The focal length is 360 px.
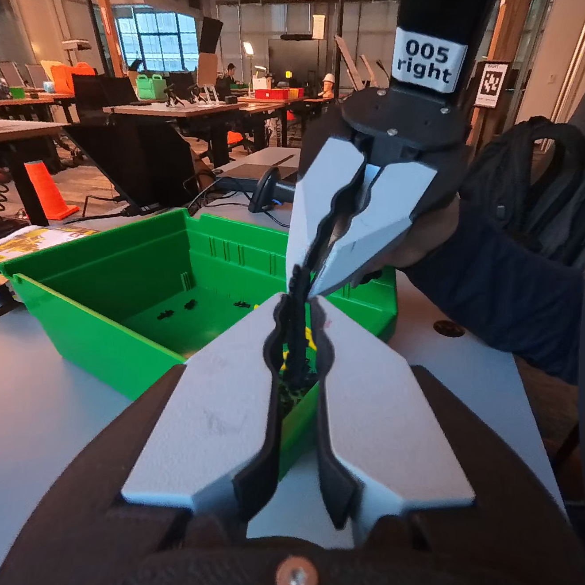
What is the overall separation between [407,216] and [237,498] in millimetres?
149

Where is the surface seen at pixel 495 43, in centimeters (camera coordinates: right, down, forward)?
(161.3, -194.0, 302.2)

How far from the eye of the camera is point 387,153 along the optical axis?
0.694 ft

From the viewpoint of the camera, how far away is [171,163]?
3.077 ft

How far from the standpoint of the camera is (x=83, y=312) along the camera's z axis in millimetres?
253

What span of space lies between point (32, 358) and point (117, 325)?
0.207 meters

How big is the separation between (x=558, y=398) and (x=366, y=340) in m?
1.626

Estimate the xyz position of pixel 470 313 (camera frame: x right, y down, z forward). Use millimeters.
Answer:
(176, 23, 347)

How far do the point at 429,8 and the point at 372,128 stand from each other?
56 mm

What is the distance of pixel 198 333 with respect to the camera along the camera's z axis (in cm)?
40.1

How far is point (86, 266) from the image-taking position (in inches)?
14.84

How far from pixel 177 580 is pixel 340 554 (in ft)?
0.077

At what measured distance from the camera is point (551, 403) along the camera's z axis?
4.235 ft

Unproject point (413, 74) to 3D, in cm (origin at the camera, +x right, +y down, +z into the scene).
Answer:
(7.2, -12.6, 22.3)

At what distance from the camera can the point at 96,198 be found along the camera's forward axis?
353.5 centimetres

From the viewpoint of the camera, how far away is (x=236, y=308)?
448 mm

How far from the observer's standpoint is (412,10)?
19.4 centimetres
